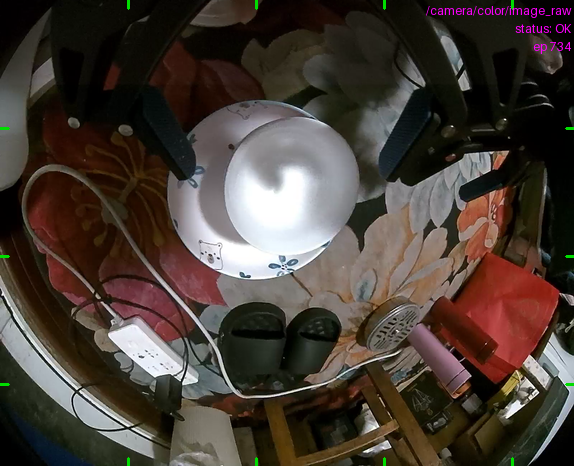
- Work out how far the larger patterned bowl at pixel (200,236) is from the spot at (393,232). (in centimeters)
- 29.2 centimetres
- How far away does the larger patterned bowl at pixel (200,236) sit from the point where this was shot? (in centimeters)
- 22.2 centimetres
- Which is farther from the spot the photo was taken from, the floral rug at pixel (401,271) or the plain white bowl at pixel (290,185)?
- the floral rug
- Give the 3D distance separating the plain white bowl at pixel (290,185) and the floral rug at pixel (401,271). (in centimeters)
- 31.7 centimetres
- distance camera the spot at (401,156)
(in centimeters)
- 8.5 centimetres
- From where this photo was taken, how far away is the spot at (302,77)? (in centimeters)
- 21.6 centimetres
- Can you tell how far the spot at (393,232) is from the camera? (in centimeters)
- 33.9 centimetres
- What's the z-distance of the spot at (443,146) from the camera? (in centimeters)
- 9.3 centimetres
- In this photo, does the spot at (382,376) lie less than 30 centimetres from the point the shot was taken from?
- no
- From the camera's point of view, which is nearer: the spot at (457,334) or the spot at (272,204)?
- the spot at (272,204)
